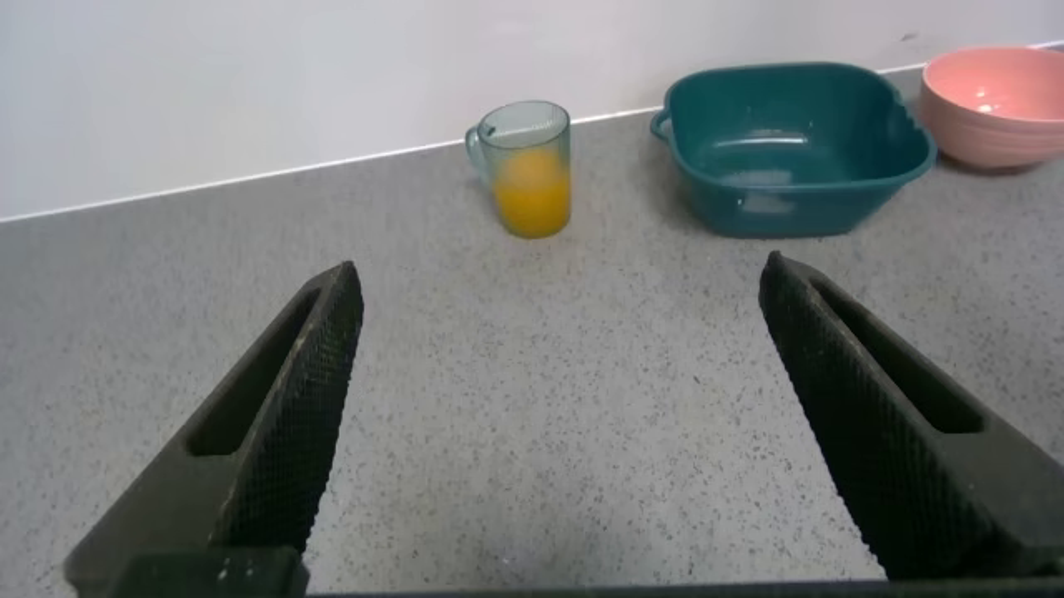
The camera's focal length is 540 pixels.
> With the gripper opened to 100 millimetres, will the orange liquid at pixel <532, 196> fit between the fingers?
Yep.
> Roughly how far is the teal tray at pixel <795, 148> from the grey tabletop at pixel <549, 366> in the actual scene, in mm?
~369 millimetres.
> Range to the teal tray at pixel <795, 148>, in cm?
~56.6 centimetres.
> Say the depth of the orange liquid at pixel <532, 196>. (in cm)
~49.5 centimetres.
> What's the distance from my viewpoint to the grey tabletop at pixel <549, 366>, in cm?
~42.8 centimetres.
